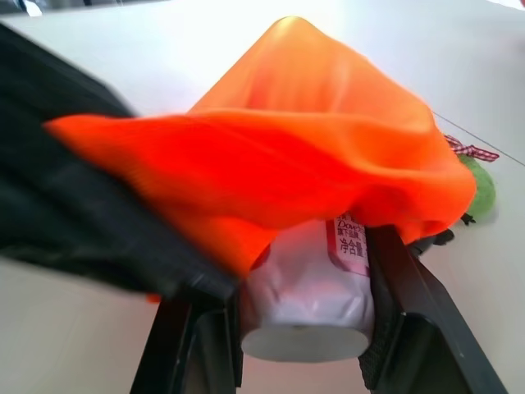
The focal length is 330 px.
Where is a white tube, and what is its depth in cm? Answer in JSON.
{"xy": [308, 304], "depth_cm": 6.0}
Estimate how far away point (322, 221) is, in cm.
7.0
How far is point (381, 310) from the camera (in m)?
0.06
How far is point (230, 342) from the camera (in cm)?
6.3
